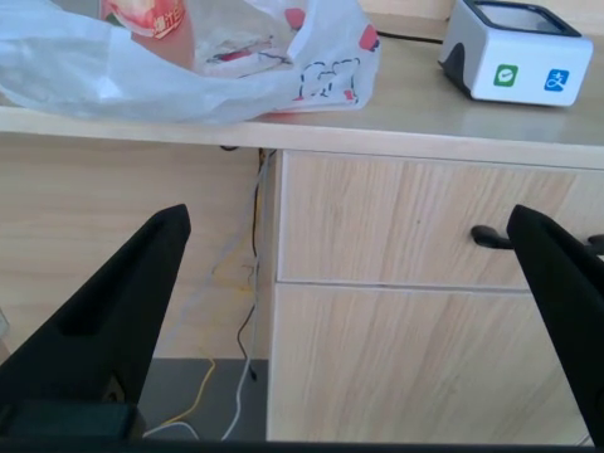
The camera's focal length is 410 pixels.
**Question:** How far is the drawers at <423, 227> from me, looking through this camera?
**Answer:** 35.0 cm

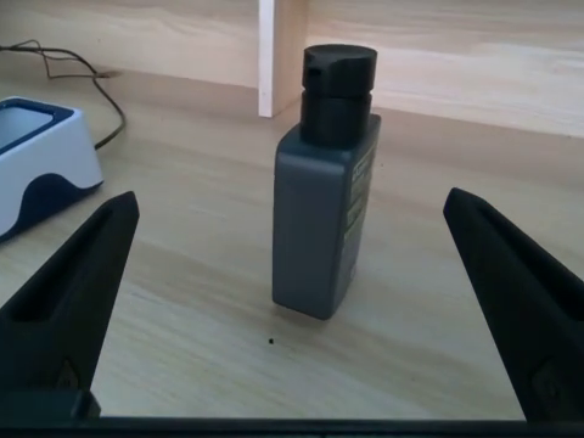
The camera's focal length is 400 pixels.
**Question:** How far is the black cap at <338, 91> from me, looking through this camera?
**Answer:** 15.6 cm

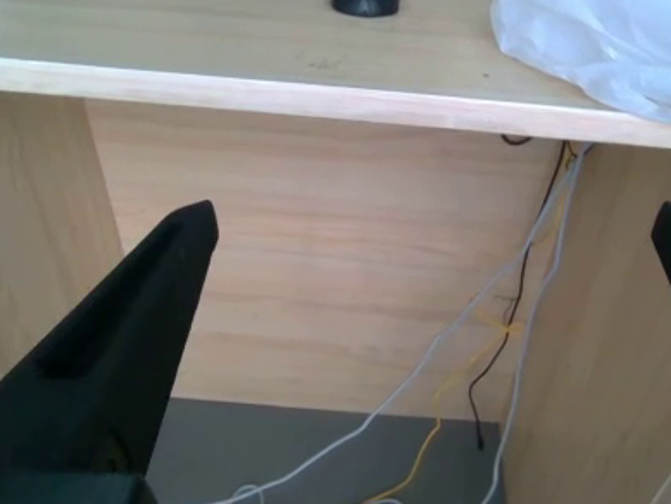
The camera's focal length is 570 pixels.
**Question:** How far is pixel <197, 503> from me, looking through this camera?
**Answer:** 101.9 cm

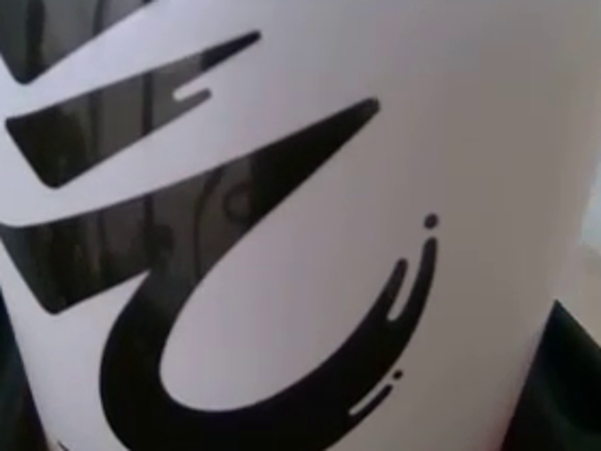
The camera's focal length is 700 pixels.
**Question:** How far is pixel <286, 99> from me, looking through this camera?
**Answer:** 5.7 cm

